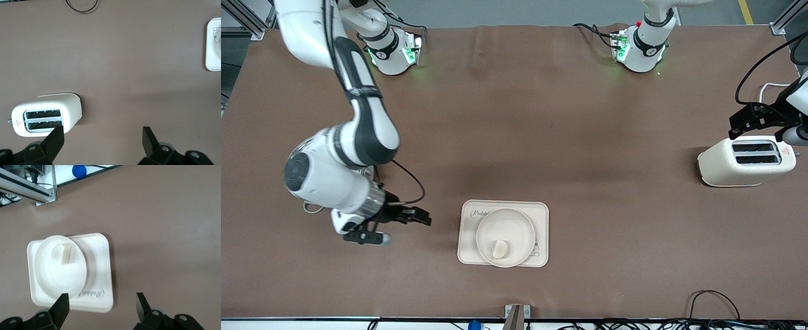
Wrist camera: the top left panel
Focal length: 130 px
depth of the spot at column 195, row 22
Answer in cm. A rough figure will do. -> Roughly 57 cm.
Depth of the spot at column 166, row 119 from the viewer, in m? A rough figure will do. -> About 0.62 m.
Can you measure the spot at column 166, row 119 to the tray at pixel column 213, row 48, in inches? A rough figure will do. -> 15 in or so.
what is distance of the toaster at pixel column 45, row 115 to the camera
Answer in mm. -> Close to 498 mm.
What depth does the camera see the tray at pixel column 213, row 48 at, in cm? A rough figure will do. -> I'd say 57 cm.
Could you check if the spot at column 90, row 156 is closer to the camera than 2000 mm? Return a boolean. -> True
